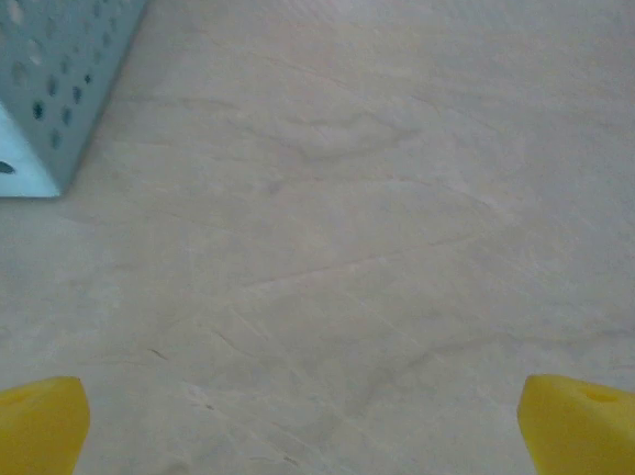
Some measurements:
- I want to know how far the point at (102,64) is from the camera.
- around 22.0 centimetres
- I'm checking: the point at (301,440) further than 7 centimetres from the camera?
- yes
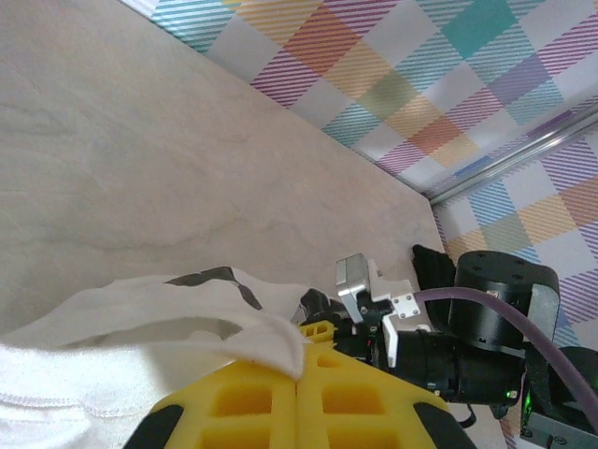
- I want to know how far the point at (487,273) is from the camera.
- around 26.9 centimetres
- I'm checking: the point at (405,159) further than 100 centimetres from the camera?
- no
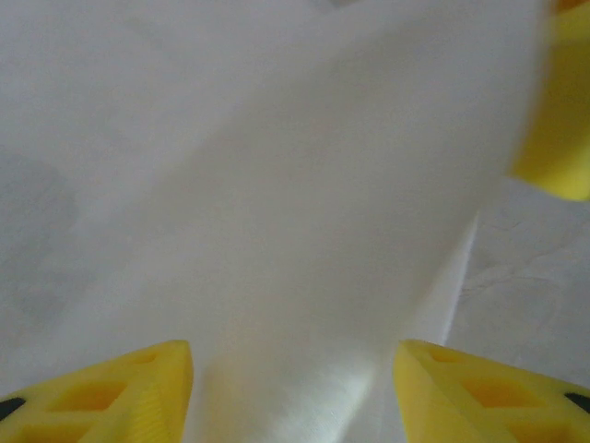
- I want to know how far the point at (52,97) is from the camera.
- around 18.3 centimetres
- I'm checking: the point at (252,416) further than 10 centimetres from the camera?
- yes
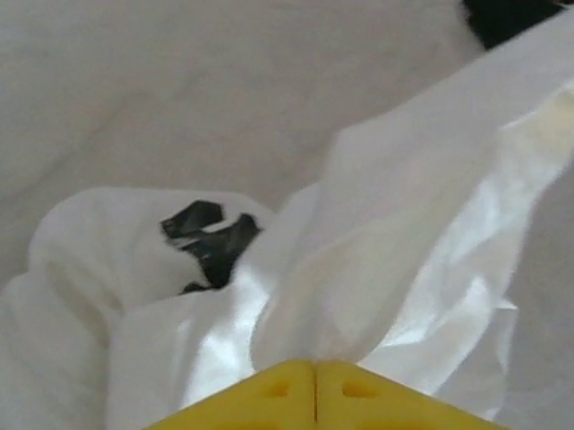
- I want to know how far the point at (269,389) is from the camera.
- around 8.2 centimetres
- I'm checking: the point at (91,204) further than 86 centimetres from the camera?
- no
